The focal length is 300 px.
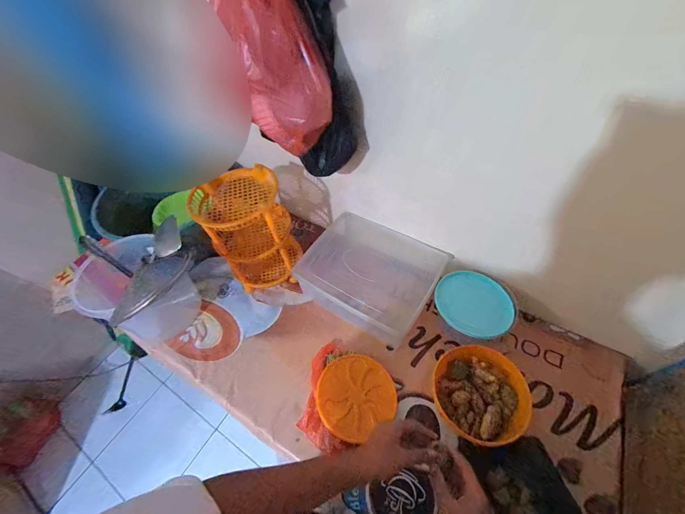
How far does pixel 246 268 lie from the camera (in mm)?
925

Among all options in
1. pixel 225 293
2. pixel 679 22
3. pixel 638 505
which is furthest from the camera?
pixel 225 293

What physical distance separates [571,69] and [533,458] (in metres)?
0.772

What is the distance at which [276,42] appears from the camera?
45.8cm

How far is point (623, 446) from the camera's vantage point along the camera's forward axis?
616 millimetres

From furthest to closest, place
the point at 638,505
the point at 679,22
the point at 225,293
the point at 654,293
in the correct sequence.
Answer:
1. the point at 225,293
2. the point at 654,293
3. the point at 638,505
4. the point at 679,22

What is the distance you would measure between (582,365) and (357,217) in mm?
695

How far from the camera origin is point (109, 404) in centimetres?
142.1

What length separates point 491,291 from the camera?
753mm

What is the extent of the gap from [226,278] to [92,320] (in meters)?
0.788

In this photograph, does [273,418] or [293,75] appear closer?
[293,75]

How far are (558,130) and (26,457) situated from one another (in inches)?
89.50

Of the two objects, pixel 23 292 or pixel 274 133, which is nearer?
pixel 274 133

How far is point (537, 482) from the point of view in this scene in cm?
57.0

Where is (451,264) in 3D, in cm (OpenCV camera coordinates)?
(30.9, 2.0, 83.6)

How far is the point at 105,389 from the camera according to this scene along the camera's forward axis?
1.489 m

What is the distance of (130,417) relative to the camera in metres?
1.418

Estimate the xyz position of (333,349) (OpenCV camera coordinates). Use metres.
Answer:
(-0.025, 0.248, 0.791)

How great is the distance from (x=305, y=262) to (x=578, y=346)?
0.749m

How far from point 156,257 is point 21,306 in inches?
31.45

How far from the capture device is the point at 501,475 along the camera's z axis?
591 mm

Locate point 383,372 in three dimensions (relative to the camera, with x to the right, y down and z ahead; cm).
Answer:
(10.4, 29.6, 75.4)
